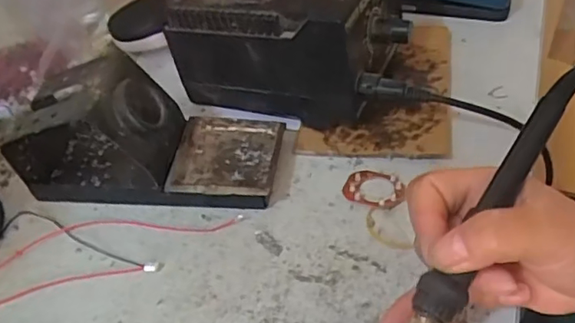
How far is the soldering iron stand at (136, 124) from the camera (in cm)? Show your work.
Endpoints: (12, 121), (284, 130)
Real size ~ 17.9 cm
Size in the image = sqrt((284 - 12)**2 + (130 - 121)**2) = 272 px
Focal length ~ 550 px
Depth = focal length * real size / size in the image = 550 * 17.9 / 272 = 36.2 cm
